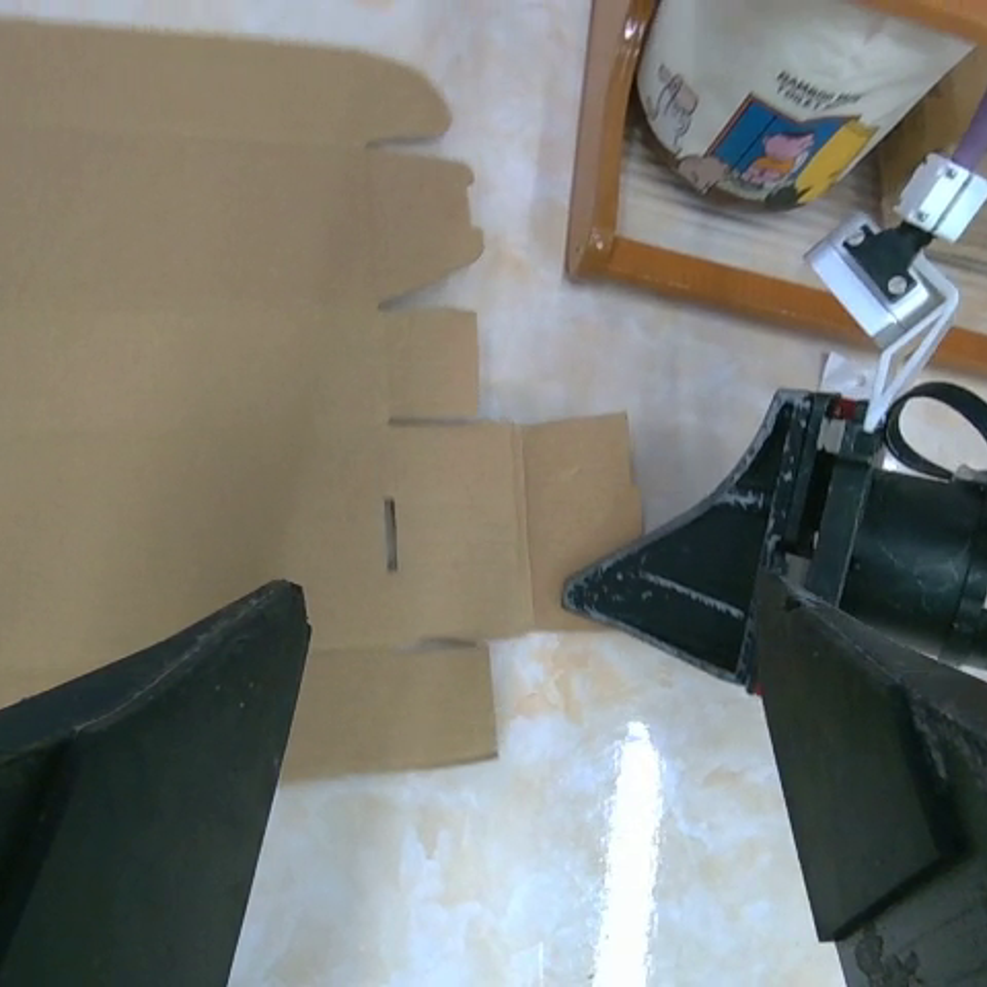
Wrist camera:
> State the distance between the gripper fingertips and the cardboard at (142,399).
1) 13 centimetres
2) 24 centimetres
2
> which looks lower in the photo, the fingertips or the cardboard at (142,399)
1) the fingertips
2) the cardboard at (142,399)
1
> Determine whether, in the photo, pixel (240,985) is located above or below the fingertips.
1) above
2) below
2
